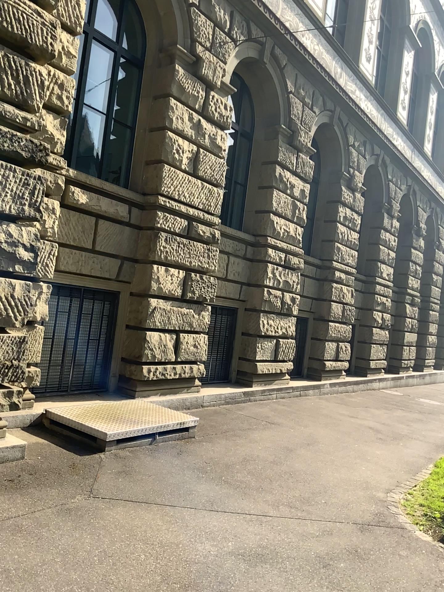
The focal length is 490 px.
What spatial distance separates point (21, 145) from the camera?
449cm

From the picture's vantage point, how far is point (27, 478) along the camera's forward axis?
4039mm

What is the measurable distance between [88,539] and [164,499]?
85 centimetres

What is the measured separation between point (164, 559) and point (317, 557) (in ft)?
3.48

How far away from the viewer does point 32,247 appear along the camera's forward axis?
4.71m

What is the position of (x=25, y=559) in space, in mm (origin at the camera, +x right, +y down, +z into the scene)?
(-1165, 1608, 2932)

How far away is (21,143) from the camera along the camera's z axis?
4496 millimetres

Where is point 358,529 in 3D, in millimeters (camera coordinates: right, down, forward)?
(1071, 1873, 3844)

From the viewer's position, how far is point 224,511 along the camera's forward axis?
396 centimetres

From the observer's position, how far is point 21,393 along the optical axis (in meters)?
4.72

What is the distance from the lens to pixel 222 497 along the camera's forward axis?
13.8ft

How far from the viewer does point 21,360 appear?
4.61m

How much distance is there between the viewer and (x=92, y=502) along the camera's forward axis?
381 centimetres

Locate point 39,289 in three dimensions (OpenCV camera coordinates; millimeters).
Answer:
(-1755, -5, 4754)
